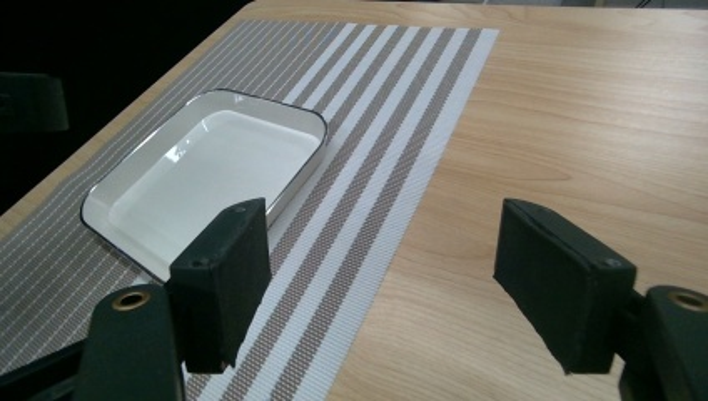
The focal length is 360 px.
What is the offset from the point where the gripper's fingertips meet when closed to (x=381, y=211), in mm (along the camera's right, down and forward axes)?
(9, -2, 109)

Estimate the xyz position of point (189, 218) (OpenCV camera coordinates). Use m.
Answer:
(-0.117, 0.012, 0.258)

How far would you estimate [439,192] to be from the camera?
219mm

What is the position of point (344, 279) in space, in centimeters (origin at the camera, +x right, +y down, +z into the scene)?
(-0.4, 4.3, 20.0)

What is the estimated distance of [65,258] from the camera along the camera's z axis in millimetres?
267

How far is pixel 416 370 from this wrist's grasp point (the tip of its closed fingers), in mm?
89

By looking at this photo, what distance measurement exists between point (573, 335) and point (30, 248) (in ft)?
1.200

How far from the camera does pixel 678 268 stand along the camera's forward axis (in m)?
0.164

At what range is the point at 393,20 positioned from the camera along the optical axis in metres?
0.348

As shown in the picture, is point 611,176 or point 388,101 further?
point 388,101

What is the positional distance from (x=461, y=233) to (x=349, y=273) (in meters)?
0.066

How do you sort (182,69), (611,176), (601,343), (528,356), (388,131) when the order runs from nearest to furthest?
(601,343) → (528,356) → (611,176) → (388,131) → (182,69)

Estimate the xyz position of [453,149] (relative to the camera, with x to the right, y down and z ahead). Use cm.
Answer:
(6.6, -3.4, 23.6)

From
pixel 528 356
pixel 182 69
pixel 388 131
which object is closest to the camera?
pixel 528 356

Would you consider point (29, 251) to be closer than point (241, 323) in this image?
No

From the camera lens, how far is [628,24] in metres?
0.268

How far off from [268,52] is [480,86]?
0.219 m

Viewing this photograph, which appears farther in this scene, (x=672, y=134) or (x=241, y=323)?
(x=672, y=134)

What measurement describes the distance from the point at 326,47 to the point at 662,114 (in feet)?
0.876

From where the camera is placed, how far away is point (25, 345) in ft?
0.751

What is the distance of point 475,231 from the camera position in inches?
7.83

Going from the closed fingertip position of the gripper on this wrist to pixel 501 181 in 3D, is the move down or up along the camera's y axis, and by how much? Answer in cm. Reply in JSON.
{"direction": "up", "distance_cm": 2.0}

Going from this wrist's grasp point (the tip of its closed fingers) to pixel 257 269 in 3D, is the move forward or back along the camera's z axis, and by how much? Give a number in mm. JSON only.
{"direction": "back", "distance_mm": 22}

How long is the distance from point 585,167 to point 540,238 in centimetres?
15.4

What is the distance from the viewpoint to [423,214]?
0.699 feet

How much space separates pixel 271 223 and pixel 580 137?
198mm

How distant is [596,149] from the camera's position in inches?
8.32
